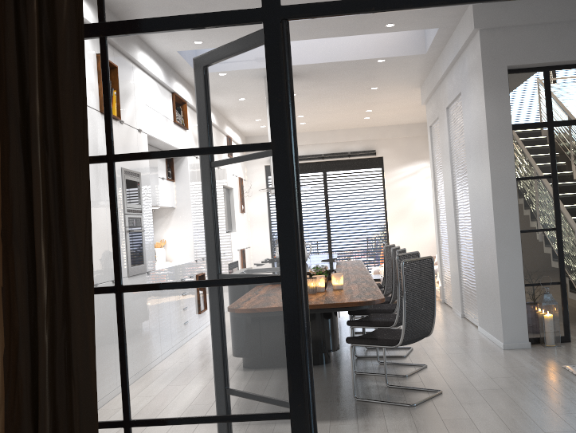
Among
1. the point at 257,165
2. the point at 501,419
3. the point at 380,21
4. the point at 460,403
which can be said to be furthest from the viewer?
the point at 380,21

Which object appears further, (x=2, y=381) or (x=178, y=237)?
(x=178, y=237)

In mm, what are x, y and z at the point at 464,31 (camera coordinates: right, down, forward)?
(1813, -1904, 7257)

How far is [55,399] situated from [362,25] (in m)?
5.81

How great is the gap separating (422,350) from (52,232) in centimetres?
517

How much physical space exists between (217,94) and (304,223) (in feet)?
42.5

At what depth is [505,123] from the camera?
22.2ft

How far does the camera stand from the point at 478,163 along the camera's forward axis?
24.0 ft

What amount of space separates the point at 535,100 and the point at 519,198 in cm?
98

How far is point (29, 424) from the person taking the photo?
7.98 ft

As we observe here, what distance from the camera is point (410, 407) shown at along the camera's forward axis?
488cm

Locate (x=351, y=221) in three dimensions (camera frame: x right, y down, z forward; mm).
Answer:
(1390, 103, 15406)

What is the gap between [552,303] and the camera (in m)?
6.70

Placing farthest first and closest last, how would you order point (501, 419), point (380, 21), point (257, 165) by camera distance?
point (380, 21)
point (501, 419)
point (257, 165)

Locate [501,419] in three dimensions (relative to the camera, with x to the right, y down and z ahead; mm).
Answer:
(1342, 1277, 4454)

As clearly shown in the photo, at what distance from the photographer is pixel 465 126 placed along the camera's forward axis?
7857mm

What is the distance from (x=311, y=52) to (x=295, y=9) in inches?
249

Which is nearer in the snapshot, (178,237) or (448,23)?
(178,237)

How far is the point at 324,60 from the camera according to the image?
8897 millimetres

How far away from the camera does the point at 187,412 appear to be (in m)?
2.74

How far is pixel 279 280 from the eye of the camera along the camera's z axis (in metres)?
2.72

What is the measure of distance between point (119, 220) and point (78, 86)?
584mm

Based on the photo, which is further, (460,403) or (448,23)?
(448,23)
